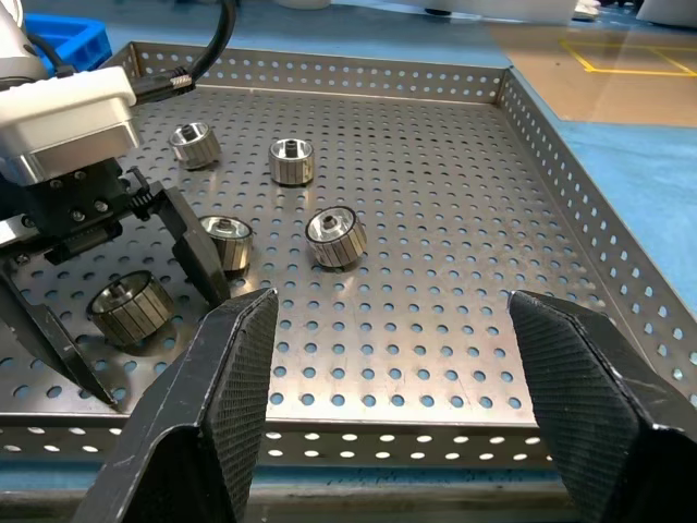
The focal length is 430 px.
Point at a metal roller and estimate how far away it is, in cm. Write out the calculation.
Pixel: (334, 231)
Opposite edges: (312, 249), (360, 224)
Size in pixels = √((360 − 312)² + (249 − 224)²) = 54 px
Physical size ≈ 3.4 cm
Distance from the camera = focal length × physical size / size in pixels = 430 × 3.4 / 54 = 27.1 cm
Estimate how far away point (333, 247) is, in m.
0.26
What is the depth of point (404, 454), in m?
0.18
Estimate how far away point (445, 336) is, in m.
0.24
